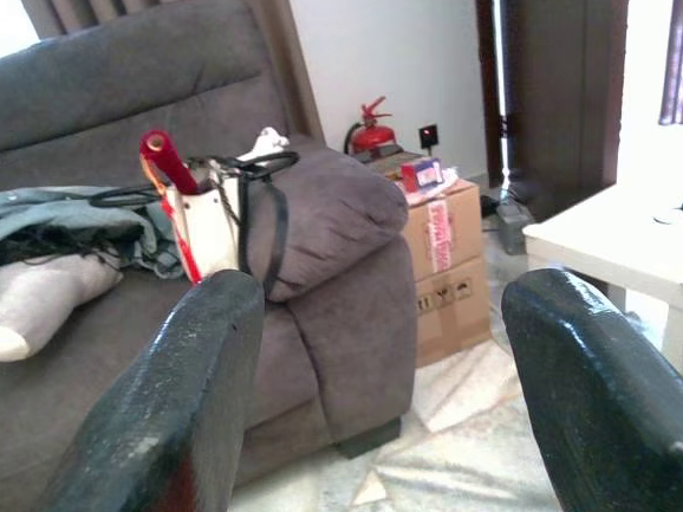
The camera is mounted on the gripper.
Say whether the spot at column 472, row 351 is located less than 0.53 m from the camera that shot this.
No.

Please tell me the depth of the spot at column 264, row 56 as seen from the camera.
120.2 cm.

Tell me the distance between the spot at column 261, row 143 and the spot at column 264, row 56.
25.1 cm.

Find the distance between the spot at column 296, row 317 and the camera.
79.9 cm.

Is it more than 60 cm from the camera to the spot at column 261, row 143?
Yes.

